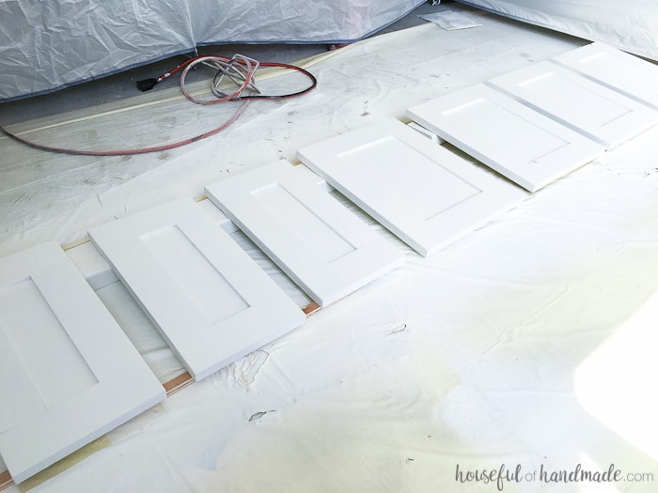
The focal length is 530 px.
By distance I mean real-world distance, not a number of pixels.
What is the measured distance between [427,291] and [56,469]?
42.2 inches

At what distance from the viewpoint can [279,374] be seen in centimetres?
137

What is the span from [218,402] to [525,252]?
44.0 inches

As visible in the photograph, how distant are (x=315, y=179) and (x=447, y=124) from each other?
0.71 meters

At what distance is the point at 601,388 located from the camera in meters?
1.38

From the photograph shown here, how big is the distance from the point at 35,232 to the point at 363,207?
1.12 metres

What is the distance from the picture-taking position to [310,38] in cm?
286

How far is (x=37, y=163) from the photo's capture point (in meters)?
2.07

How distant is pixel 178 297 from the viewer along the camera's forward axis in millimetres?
1466

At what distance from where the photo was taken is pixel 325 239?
171 centimetres

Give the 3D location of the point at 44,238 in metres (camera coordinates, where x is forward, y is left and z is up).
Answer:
(1.76, 0.95, 0.03)

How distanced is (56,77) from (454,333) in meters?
1.93

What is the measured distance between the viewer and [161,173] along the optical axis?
2059 millimetres

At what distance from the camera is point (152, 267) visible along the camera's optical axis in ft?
5.05

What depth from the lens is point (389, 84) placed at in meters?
2.72

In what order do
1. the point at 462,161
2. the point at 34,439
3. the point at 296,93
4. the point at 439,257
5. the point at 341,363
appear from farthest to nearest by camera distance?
the point at 296,93 → the point at 462,161 → the point at 439,257 → the point at 341,363 → the point at 34,439

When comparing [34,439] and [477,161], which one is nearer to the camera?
[34,439]

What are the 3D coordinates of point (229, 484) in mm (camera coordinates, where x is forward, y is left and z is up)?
(1148, 216, -517)

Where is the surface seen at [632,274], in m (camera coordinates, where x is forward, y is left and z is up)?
(1.72, -0.99, -0.09)

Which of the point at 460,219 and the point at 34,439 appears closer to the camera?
the point at 34,439

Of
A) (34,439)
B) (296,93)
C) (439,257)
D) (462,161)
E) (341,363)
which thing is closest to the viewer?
(34,439)

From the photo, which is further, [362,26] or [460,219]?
[362,26]

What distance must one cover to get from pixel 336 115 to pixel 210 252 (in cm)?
112
